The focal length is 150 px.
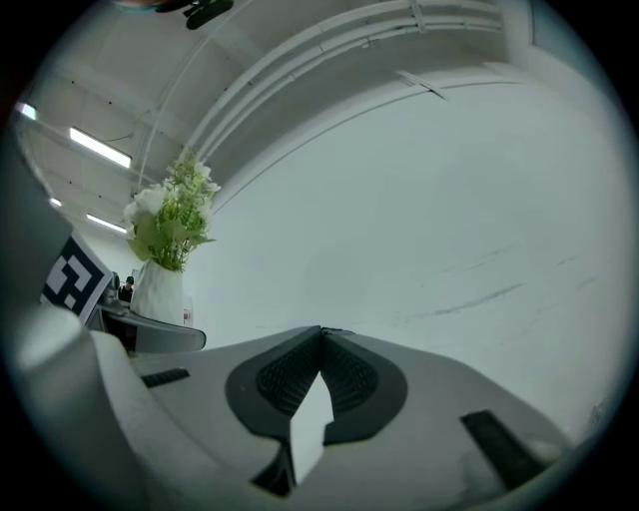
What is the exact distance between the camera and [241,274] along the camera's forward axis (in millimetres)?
943

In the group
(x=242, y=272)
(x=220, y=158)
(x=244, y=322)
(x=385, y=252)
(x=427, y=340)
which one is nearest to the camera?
(x=427, y=340)

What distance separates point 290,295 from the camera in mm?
687

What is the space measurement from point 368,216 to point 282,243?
478mm

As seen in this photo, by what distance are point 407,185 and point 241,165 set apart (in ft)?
6.620

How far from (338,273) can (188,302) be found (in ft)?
5.940

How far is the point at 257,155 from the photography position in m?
1.531

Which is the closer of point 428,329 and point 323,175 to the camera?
point 428,329

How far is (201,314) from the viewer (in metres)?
1.154

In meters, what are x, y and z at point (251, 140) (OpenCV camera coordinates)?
(-1.054, -1.732, 1.870)

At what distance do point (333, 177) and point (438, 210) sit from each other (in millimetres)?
544

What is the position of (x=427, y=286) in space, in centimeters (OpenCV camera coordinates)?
(35.2, 11.0, 42.5)

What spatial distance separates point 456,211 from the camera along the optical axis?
42.8 cm

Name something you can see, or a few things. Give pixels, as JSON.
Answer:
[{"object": "flowers", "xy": [176, 216]}]

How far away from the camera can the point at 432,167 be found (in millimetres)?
512

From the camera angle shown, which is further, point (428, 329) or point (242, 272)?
point (242, 272)

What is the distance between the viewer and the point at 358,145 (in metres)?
0.761

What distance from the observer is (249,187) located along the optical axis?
4.244 feet
